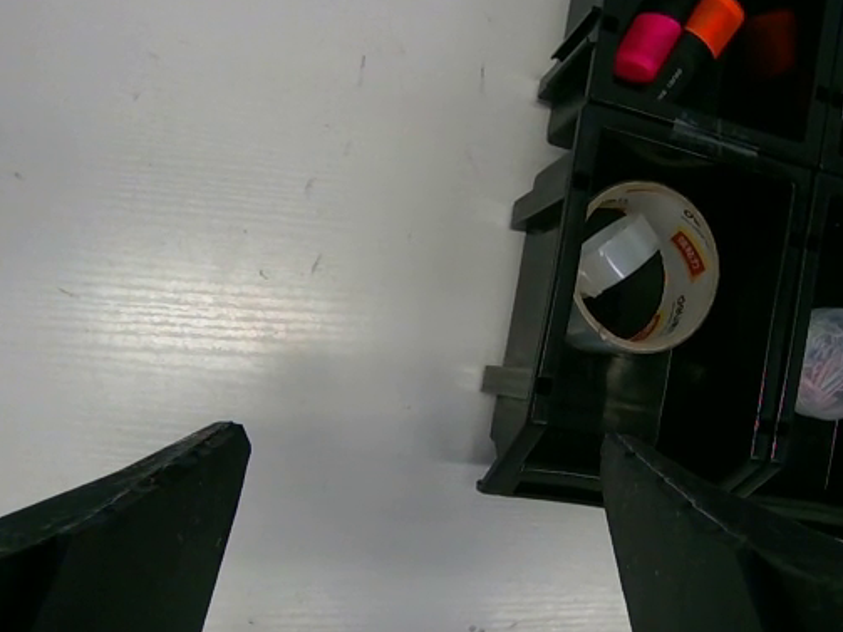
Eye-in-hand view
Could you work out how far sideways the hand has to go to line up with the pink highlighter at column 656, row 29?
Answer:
Close to 11.7 cm right.
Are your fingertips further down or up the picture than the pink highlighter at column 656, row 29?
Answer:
In the picture, the fingertips appear further down.
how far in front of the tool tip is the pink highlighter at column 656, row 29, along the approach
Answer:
Roughly 28.4 cm.
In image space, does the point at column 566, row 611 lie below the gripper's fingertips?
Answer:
Yes.
